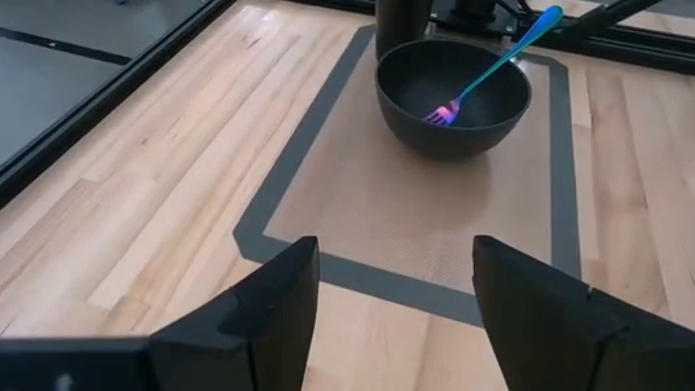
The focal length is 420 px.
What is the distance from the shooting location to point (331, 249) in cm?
36.1

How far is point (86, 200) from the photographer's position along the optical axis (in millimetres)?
392

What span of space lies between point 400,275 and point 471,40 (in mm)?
396

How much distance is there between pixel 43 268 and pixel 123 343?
386mm

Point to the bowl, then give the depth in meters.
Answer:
(448, 141), 0.370 meters

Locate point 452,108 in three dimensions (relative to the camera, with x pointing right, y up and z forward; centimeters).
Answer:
(11.2, 9.3, 44.1)

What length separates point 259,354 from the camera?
6.4cm

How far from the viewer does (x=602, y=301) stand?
68mm

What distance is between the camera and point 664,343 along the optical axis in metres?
0.06

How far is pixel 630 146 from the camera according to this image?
0.45 metres

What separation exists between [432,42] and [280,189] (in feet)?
0.75

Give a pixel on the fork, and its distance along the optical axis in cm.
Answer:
(500, 57), 42.6 cm

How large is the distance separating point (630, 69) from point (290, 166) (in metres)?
0.49

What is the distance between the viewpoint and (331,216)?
38.4 centimetres

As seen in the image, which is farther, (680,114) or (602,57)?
(602,57)

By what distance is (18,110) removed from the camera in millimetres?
1863

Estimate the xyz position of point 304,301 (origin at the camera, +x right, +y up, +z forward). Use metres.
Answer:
(-0.009, -0.022, 0.089)

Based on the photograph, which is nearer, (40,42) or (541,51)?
(541,51)

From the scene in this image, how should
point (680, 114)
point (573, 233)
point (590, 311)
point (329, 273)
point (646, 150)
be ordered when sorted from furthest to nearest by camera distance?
1. point (680, 114)
2. point (646, 150)
3. point (573, 233)
4. point (329, 273)
5. point (590, 311)
